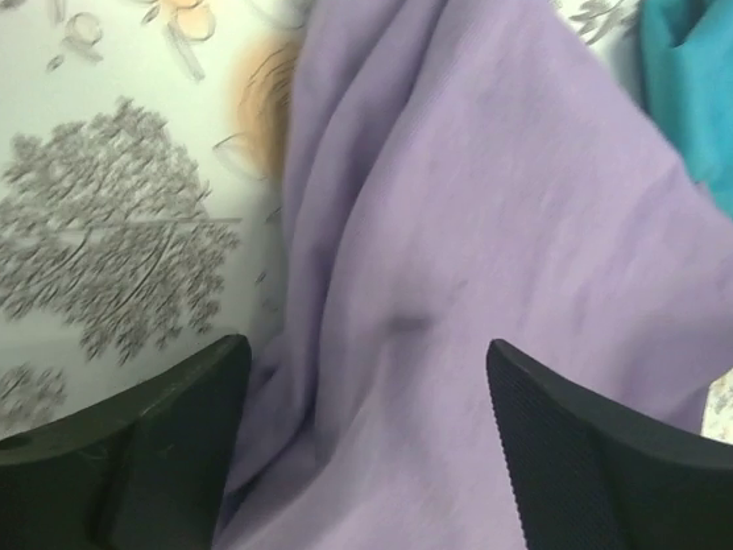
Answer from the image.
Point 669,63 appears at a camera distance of 8.3 inches.
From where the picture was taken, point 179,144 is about 5.1 inches away.
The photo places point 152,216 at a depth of 5.1 inches.
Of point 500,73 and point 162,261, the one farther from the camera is point 500,73.
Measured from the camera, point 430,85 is 5.5 inches away.
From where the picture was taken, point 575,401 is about 3.7 inches away.
